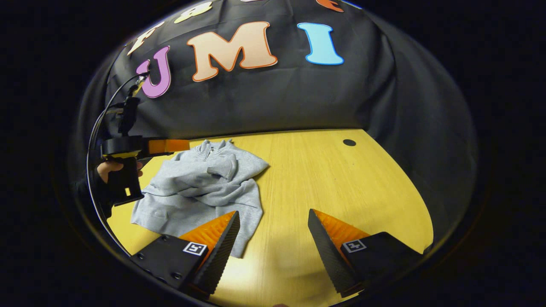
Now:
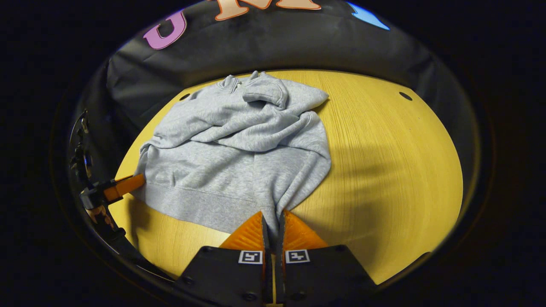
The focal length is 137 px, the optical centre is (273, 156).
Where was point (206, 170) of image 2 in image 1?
[187, 212]
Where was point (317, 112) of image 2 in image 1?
[256, 179]
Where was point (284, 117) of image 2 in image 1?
[228, 188]
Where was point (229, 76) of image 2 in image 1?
[205, 142]
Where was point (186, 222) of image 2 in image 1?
hidden
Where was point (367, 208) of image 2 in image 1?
[278, 240]
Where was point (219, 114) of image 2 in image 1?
[194, 180]
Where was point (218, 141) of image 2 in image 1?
[194, 197]
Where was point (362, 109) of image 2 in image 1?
[294, 170]
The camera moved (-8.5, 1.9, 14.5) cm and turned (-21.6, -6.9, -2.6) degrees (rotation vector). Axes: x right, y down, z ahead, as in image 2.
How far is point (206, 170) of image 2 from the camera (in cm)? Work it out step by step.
Match in image 1: (187, 212)
Lens distortion: too large to triangulate
Depth by eye ≈ 18.7 cm
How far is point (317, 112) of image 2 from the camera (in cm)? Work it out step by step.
Match in image 1: (256, 179)
Lens distortion: too large to triangulate
Depth by eye ≈ 25.1 cm
